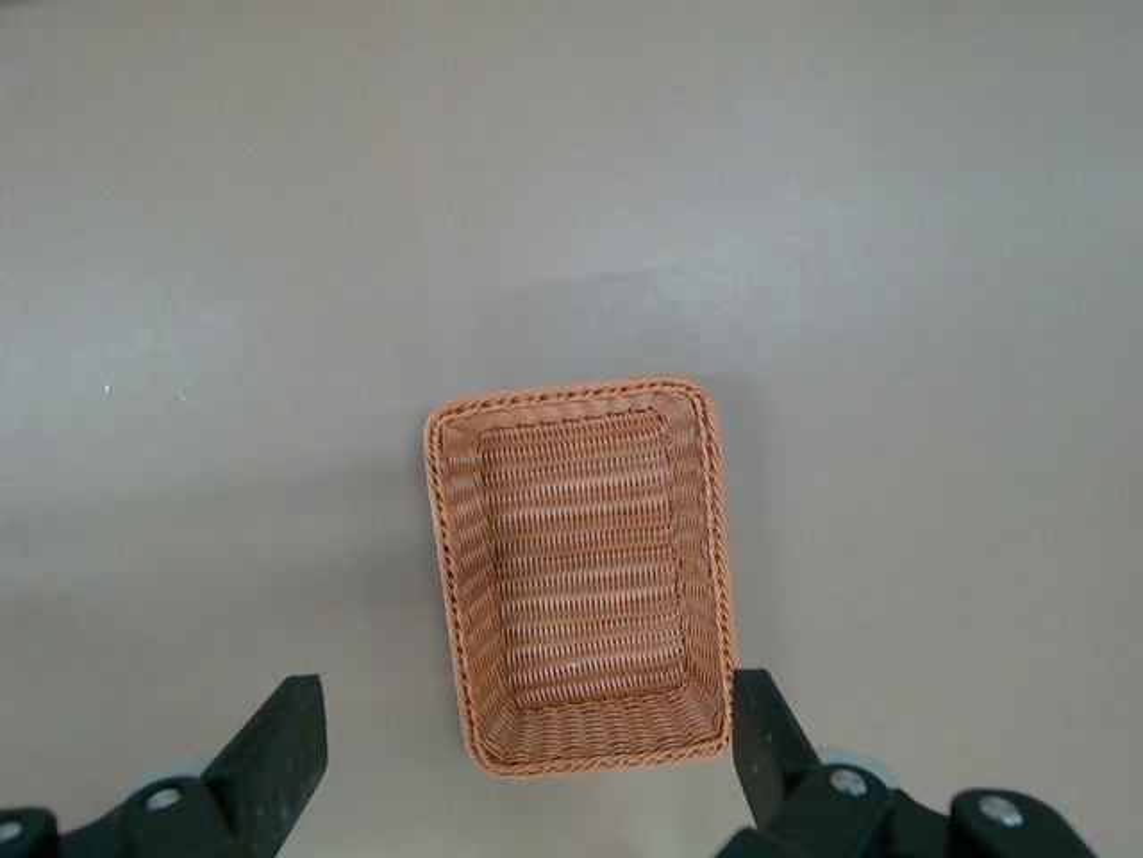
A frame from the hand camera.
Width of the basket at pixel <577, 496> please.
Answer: Something like 24.1 centimetres.
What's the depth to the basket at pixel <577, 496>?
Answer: Looks like 63.8 centimetres.
